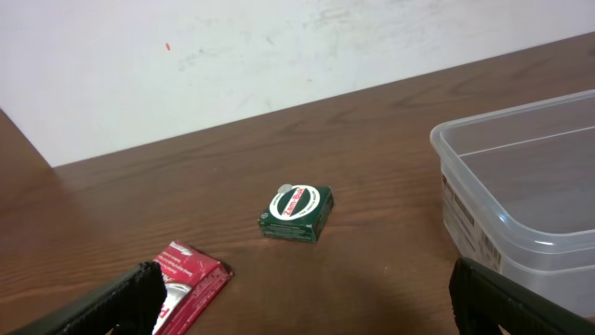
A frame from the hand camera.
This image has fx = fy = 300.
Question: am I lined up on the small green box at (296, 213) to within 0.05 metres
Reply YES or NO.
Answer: NO

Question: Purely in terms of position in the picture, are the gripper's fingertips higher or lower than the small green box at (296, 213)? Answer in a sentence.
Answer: In the picture, the gripper's fingertips appear lower than the small green box at (296, 213).

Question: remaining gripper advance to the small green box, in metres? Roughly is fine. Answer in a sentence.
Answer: The fingertips would draw level with the small green box after a forward move of 0.19 metres.

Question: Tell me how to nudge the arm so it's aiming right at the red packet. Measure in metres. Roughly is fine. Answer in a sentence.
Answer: You point straight at the red packet after moving 0.10 metres left and 0.13 metres down.

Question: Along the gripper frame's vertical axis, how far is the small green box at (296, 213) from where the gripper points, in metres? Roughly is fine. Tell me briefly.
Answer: You'd move 0.11 metres down.

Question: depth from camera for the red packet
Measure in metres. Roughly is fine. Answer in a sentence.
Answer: In this image, the depth of the red packet is roughly 0.27 metres.

